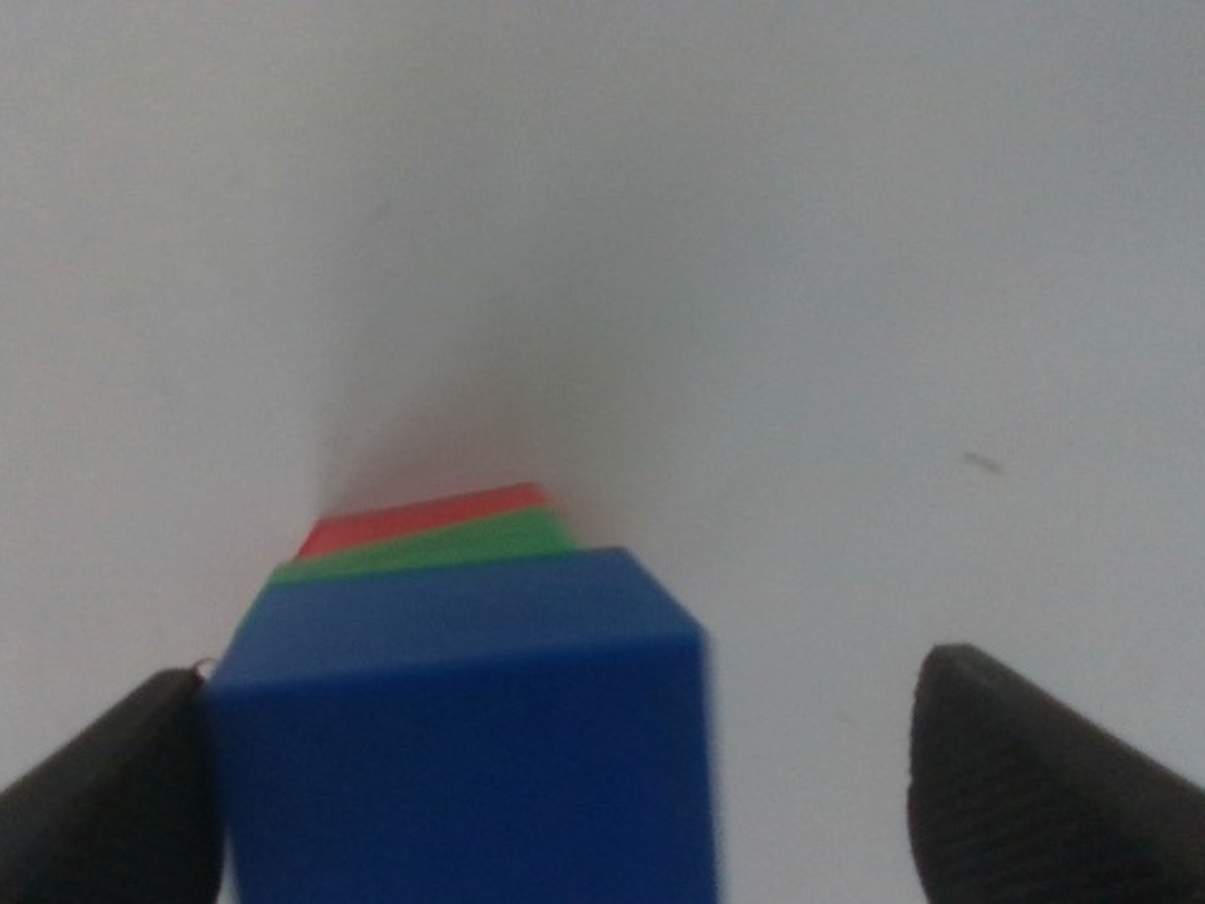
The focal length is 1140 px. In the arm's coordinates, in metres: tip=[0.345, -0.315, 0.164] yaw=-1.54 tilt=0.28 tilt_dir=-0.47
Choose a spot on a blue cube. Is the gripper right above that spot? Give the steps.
Blue cube: pixel (465, 739)
Going straight down, the gripper lands at: (554, 726)
Offset right in the image ≈ -0.010 m
Offset up in the image ≈ -0.001 m
Image right, in the arm's axes = (cos(yaw), sin(yaw)) = (cos(-1.54), sin(-1.54)) = (0.031, -1.000)
Image up, in the arm's axes = (-sin(yaw), cos(yaw)) = (1.000, 0.031)
Move = offset right × image right + offset up × image up = -0.010 × (0.031, -1.000) + (-0.001) × (1.000, 0.031) = (-0.001, 0.010) m
Goal = tip + move = (0.345, -0.315) + (-0.001, 0.010) = (0.344, -0.305) m
Distance to move = √((-0.001)² + 0.010²) = 0.010 m
Lined up (within 0.02 m)? 0.010 < 0.02, so yes
